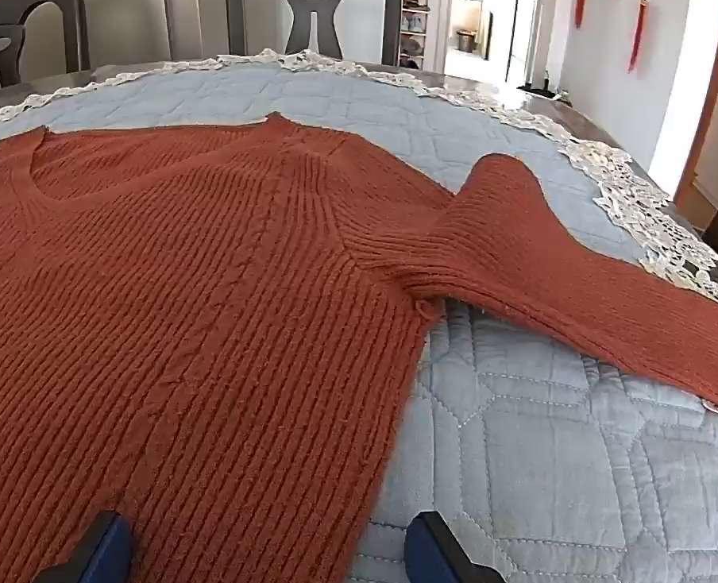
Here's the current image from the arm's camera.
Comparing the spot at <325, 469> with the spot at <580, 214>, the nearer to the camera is the spot at <325, 469>.
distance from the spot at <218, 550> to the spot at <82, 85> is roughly five hundred eighty-four millimetres
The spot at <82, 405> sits one hundred twenty-four millimetres from the camera.
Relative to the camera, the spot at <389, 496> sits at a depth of one hundred twenty-three millimetres.
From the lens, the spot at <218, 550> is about ninety-nine millimetres away.
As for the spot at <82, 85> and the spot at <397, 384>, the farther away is the spot at <82, 85>.
